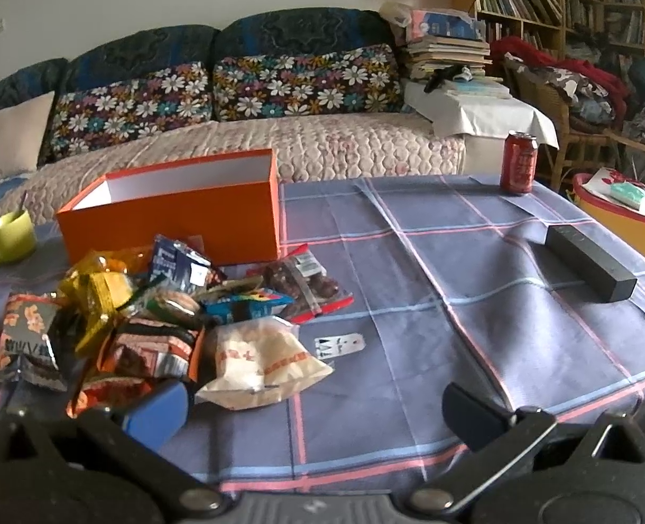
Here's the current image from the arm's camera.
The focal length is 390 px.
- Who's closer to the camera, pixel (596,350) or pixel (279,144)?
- Pixel (596,350).
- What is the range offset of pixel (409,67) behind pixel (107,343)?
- About 1211 millimetres.
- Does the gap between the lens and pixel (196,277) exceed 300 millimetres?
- Yep.
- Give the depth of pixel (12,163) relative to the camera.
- About 1237 millimetres.
